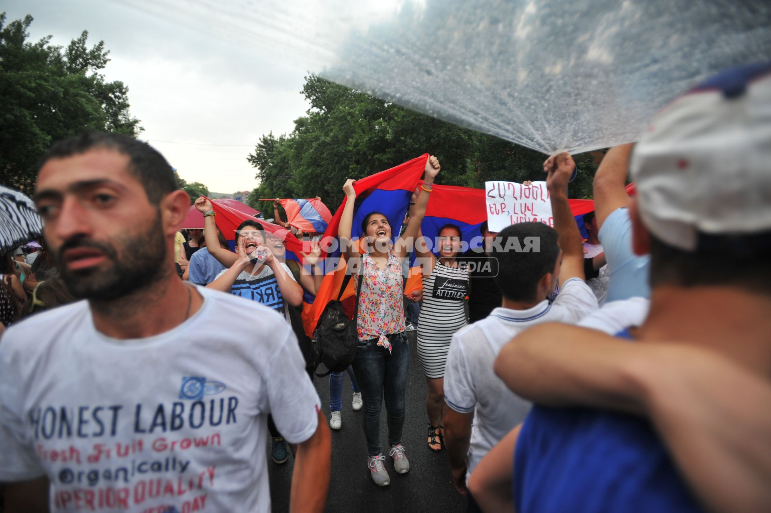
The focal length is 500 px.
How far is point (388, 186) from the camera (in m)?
3.744
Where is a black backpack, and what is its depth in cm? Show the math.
Location: (336, 335)
Endpoints: (327, 375), (350, 274)
Size in the image = √((350 - 327)² + (375 - 274)²) = 104 px
True size ≈ 59.9 cm
Depth = focal length × true size / size in the image = 500 × 59.9 / 104 = 288.0 cm
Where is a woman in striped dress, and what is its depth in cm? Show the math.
Location: (440, 321)
Endpoints: (431, 450), (448, 224)
Size in the image = √((448 - 431)² + (450 - 224)²) = 227 px
True size ≈ 146.3 cm
Depth = focal length × true size / size in the image = 500 × 146.3 / 227 = 322.2 cm
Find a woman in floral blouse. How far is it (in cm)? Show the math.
Location: (382, 321)
Endpoints: (382, 485), (431, 156)
Size in the image = √((431 - 382)² + (485 - 156)²) = 333 px
True size ≈ 201.2 cm
Depth = focal length × true size / size in the image = 500 × 201.2 / 333 = 302.1 cm
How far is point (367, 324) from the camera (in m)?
2.982
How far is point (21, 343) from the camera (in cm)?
136.1
